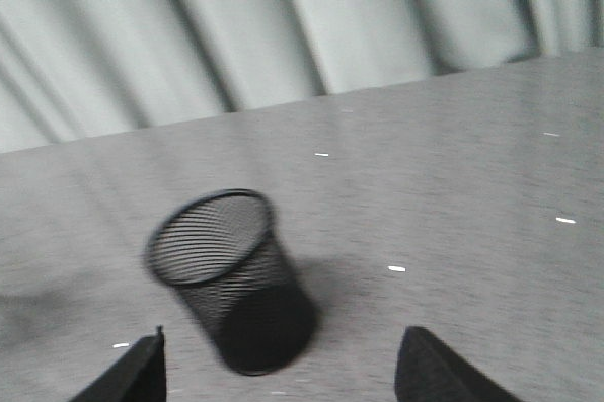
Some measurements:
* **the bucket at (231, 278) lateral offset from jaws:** Left: 0.03m.
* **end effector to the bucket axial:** 0.16m.
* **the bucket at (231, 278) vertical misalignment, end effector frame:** Down: 0.05m.
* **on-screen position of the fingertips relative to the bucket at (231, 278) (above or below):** Below.
